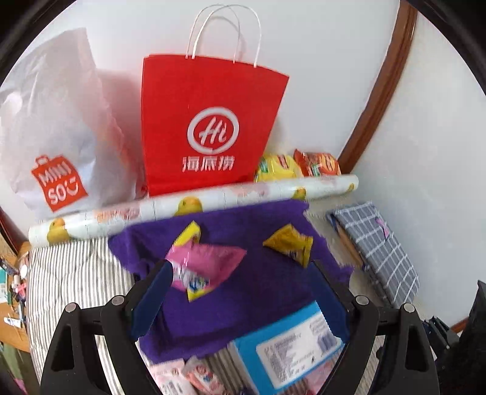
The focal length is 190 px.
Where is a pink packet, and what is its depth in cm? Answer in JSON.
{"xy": [210, 267], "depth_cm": 23.6}
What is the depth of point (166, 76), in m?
0.181
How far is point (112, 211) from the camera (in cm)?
24.7
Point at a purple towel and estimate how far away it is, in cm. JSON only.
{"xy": [258, 292], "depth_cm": 27.5}
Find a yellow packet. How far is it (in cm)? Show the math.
Pixel: (290, 245)
Opposite edges: (284, 254), (297, 230)
Size in pixels = sqrt((297 - 284)^2 + (254 - 230)^2) = 27 px
True size ≈ 4.8 cm
Depth = focal length * true size / size in pixels = 190 * 4.8 / 27 = 33.8 cm
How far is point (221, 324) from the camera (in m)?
0.227
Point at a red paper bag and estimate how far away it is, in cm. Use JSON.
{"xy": [210, 128], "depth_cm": 27.0}
